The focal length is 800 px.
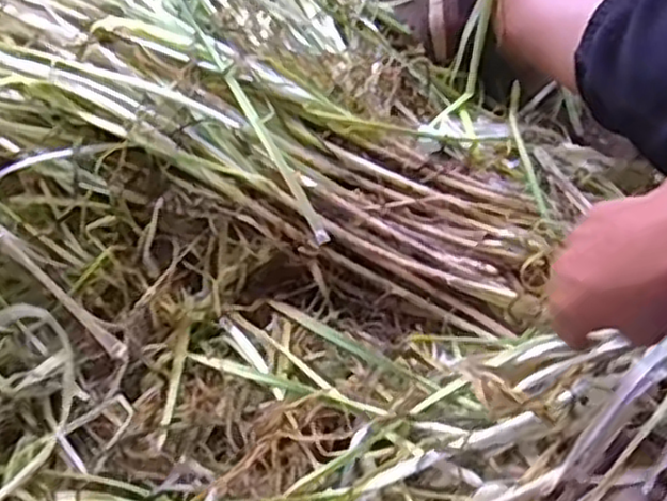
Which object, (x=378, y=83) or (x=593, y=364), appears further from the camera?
(x=378, y=83)

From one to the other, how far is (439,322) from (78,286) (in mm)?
272

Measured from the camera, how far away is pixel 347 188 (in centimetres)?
62.6

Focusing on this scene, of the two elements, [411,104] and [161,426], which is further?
[411,104]

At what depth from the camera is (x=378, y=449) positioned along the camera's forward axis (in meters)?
0.551

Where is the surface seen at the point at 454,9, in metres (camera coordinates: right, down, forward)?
(0.115, -0.227, 0.725)

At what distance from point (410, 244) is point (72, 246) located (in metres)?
0.254

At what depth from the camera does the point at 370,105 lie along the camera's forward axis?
66.5cm

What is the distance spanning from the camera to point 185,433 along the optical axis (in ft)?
1.914

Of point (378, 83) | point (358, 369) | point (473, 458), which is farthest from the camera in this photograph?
point (378, 83)

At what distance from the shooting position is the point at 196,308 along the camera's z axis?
2.035 ft

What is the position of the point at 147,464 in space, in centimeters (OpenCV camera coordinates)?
(-12.4, 14.5, 58.6)

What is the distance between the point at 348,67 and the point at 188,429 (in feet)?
1.036

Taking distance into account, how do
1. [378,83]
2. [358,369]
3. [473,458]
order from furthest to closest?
[378,83]
[358,369]
[473,458]

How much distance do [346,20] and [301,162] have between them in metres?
0.202

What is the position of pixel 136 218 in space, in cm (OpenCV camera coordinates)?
(-14.7, -2.7, 63.3)

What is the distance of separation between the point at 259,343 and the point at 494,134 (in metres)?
0.278

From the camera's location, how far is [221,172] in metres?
0.615

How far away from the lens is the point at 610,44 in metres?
0.582

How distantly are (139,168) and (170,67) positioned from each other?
0.082 metres

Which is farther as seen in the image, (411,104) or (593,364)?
(411,104)

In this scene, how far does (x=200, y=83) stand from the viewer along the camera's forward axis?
632 mm

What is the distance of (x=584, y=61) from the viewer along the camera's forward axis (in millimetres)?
612
